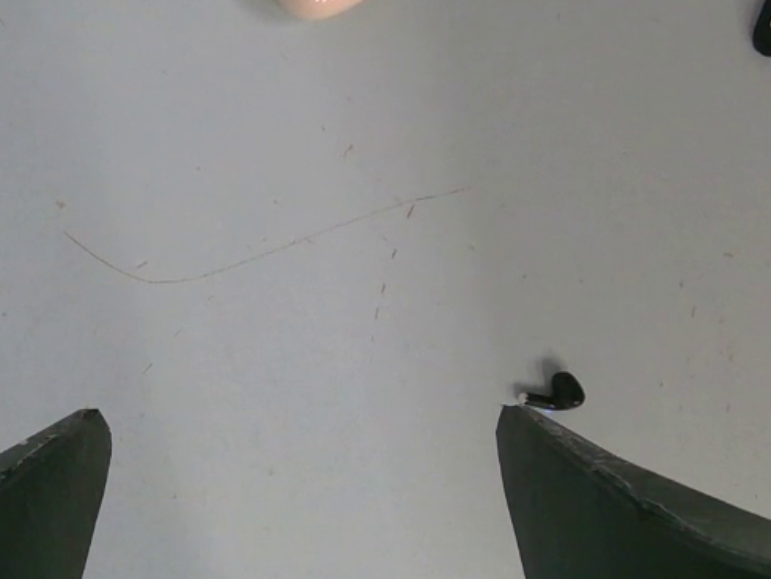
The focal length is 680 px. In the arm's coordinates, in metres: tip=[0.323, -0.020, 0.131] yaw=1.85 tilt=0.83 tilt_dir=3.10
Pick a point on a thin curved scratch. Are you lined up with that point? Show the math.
Thin curved scratch: pixel (153, 280)
Where the gripper would land, going straight down: (201, 358)
Error right in the picture ≈ -0.017 m
Error up in the picture ≈ 0.031 m
Picture right, in the arm's axes = (cos(yaw), sin(yaw)) = (cos(1.85), sin(1.85)) = (-0.276, 0.961)
Picture up, in the arm's axes = (-sin(yaw), cos(yaw)) = (-0.961, -0.276)
Move = error right × picture right + error up × picture up = -0.017 × (-0.276, 0.961) + 0.031 × (-0.961, -0.276) = (-0.025, -0.025) m
New position = tip + move = (0.323, -0.020) + (-0.025, -0.025) = (0.298, -0.045) m
Distance to move = √((-0.025)² + (-0.025)²) = 0.035 m
Lined up (within 0.02 m)? 0.035 ≥ 0.02, so no
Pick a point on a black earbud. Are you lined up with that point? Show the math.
Black earbud: pixel (570, 397)
Where the gripper would land, going straight down: (201, 358)
Error right in the picture ≈ 0.175 m
Error up in the picture ≈ -0.025 m
Picture right, in the arm's axes = (cos(yaw), sin(yaw)) = (cos(1.85), sin(1.85)) = (-0.276, 0.961)
Picture up, in the arm's axes = (-sin(yaw), cos(yaw)) = (-0.961, -0.276)
Move = error right × picture right + error up × picture up = 0.175 × (-0.276, 0.961) + (-0.025) × (-0.961, -0.276) = (-0.024, 0.175) m
New position = tip + move = (0.323, -0.020) + (-0.024, 0.175) = (0.299, 0.155) m
Distance to move = √((-0.024)² + 0.175²) = 0.177 m
Lined up (within 0.02 m)? 0.177 ≥ 0.02, so no
